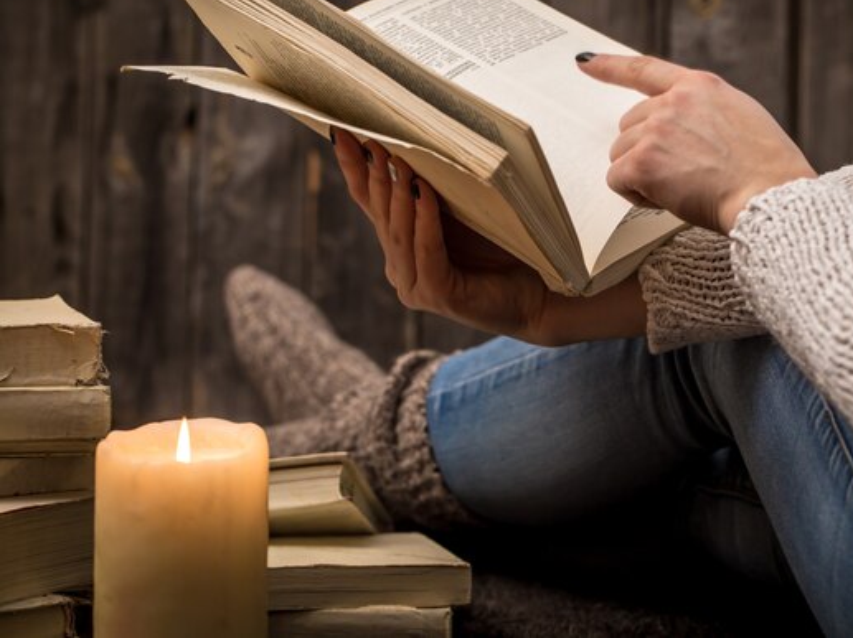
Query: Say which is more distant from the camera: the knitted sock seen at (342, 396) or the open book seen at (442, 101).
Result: The knitted sock.
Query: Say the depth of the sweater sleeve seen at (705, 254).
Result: Around 94.6 cm.
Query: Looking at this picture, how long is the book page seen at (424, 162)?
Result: Around 24.9 cm.
